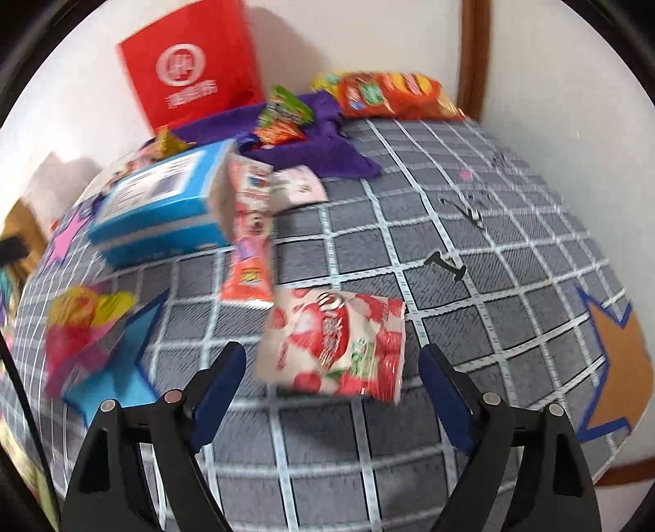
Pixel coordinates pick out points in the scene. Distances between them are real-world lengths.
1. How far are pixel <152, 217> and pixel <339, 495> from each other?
Around 219 millimetres.
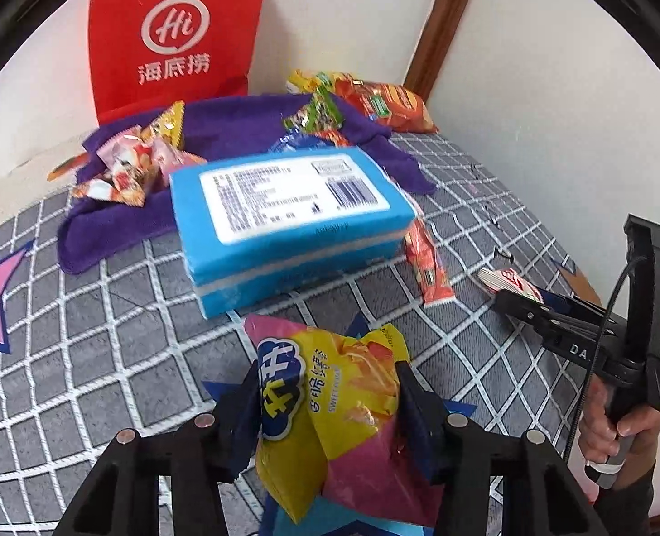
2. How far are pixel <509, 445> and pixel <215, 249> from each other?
Around 147 millimetres.
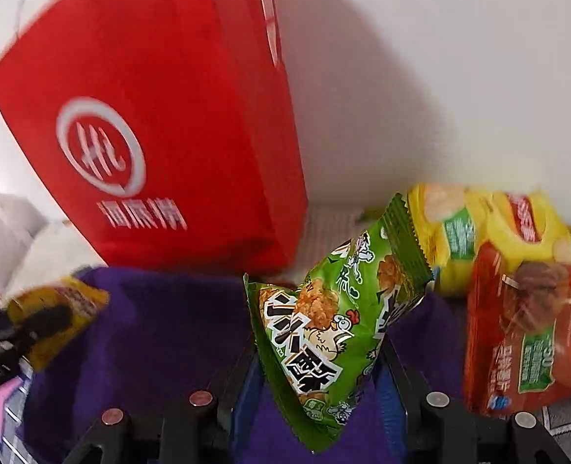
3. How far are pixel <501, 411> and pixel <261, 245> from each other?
Around 209 millimetres.
